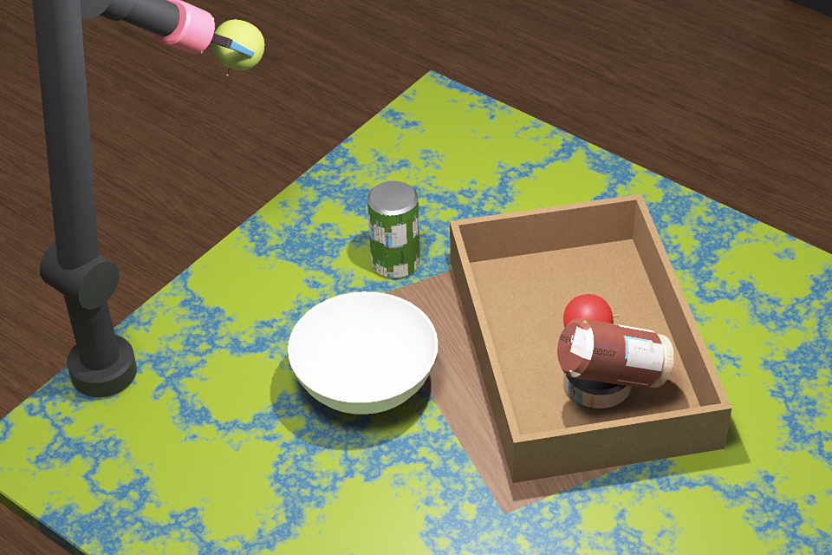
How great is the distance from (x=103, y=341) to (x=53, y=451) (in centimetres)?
14.6

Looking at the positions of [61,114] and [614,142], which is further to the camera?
[614,142]

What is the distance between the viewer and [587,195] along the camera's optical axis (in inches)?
88.12

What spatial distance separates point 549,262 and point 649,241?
0.465 feet

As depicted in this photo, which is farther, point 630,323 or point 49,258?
point 630,323

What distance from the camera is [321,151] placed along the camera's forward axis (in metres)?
3.439

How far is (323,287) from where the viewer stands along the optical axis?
212.3cm

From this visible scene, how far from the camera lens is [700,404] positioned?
195.4 cm

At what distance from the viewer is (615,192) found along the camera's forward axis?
2.242 m

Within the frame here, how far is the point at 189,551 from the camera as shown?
1.829 m

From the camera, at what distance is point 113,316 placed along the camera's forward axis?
3105 millimetres

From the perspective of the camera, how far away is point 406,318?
201.5 centimetres

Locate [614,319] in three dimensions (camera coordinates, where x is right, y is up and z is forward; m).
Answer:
(0.257, -0.054, 2.064)

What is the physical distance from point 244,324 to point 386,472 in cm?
30.8

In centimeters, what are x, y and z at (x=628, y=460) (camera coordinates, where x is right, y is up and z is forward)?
(25.3, -21.8, 189.6)

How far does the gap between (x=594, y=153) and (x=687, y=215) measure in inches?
7.03

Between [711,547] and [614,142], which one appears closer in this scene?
[711,547]
